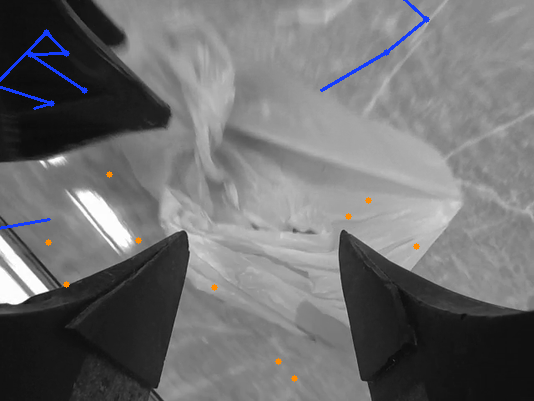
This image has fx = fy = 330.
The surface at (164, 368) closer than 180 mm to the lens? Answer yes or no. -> no
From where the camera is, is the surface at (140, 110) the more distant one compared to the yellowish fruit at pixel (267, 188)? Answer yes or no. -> no
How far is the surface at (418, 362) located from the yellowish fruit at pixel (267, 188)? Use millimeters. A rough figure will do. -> They're about 308 mm apart.
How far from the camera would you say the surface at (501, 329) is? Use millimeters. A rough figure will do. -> Depth: 44 mm.
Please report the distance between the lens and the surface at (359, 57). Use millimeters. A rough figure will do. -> It's about 423 mm away.
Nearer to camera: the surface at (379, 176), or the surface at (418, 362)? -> It's the surface at (418, 362).
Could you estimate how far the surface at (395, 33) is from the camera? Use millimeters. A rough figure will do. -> 435 mm, roughly.
